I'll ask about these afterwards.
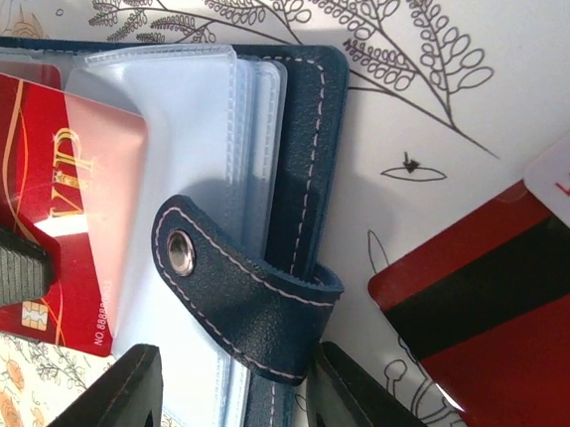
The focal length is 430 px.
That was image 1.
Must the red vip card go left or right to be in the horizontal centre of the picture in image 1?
right

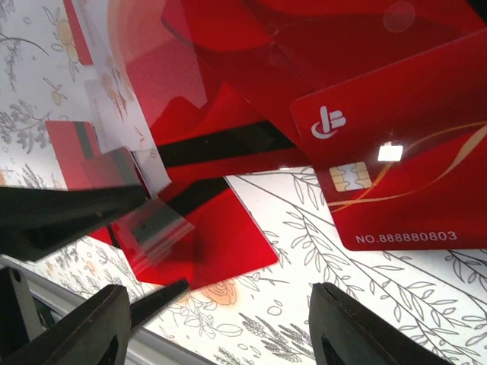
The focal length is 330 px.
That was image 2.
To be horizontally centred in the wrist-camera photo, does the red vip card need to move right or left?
left

